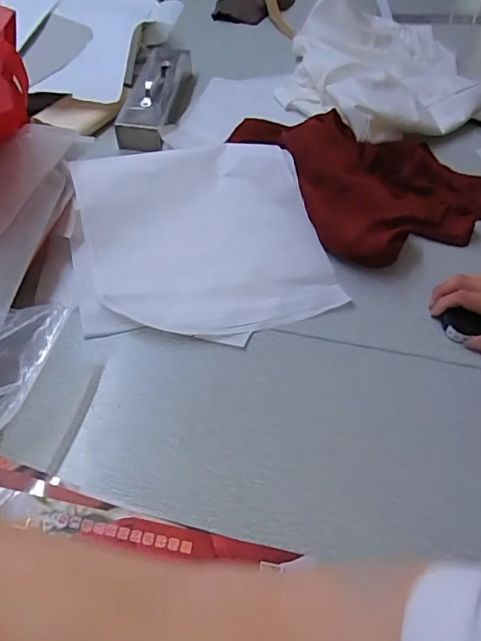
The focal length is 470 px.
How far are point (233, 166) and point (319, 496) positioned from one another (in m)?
0.477

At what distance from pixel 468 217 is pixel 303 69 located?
1.532 feet

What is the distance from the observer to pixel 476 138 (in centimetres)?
85.3

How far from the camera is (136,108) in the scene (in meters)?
0.792

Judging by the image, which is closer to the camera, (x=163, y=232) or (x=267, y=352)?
(x=267, y=352)

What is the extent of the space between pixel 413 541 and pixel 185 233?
1.483 ft

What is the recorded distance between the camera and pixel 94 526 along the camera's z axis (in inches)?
16.54

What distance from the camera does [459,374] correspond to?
1.837 ft

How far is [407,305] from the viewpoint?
2.028ft

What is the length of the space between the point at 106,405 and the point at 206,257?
235 mm

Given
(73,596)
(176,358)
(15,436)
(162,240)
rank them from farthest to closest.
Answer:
(162,240) > (176,358) > (15,436) > (73,596)

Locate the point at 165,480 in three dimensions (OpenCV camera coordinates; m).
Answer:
(-0.075, 0.161, 0.476)

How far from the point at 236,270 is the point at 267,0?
0.894 metres

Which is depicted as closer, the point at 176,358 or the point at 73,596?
the point at 73,596

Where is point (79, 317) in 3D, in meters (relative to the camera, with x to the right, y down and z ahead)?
(-0.198, -0.004, 0.582)

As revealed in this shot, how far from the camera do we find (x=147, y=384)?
0.540 meters

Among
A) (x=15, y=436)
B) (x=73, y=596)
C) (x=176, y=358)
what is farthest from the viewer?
(x=176, y=358)

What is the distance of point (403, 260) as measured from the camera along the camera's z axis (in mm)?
667

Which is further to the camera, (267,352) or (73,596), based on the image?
(267,352)

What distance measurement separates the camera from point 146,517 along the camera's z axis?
0.428 metres

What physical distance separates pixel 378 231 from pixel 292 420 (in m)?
0.278

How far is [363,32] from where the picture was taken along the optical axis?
0.970 meters

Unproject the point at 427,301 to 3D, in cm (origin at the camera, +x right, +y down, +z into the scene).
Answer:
(24.4, -2.5, 62.0)
